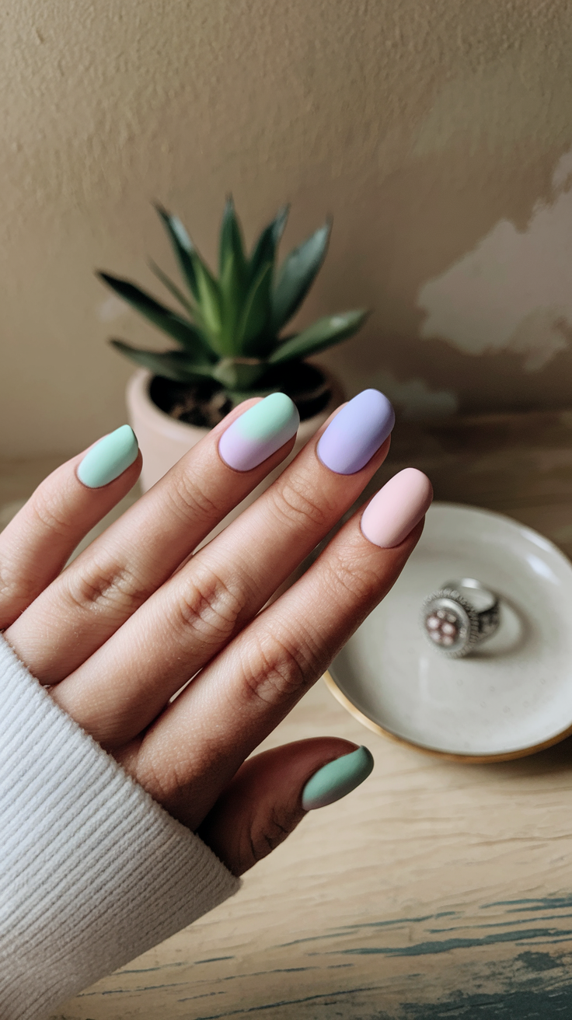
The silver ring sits 234mm from the camera.
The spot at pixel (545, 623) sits 251mm from the camera.
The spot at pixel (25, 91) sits 235mm from the camera.
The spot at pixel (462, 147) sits 264mm from the camera.
